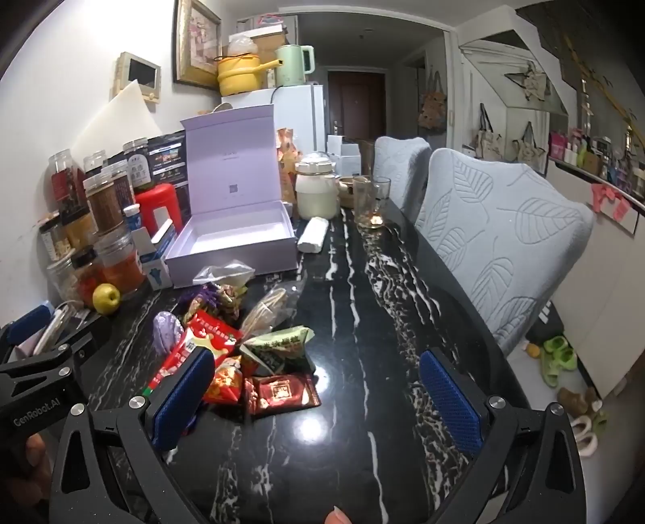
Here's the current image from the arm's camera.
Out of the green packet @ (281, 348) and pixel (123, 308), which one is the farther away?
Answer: pixel (123, 308)
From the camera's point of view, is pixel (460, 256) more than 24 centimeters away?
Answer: Yes
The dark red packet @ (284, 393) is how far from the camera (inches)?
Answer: 8.4
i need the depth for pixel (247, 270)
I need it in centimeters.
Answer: 34.8
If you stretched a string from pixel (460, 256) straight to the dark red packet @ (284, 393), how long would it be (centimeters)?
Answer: 42.0
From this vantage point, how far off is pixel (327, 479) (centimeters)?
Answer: 15.1
